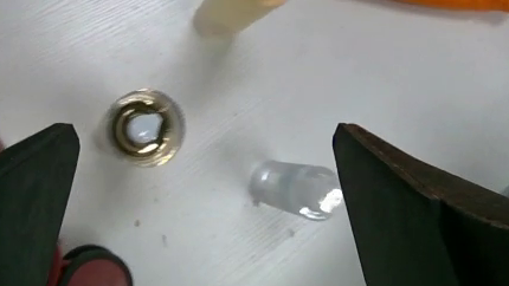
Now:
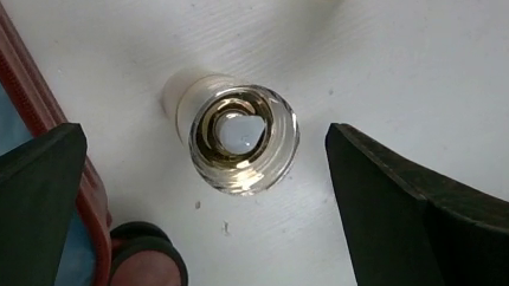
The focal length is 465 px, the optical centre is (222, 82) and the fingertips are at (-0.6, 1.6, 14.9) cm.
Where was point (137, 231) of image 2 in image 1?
[86, 248]
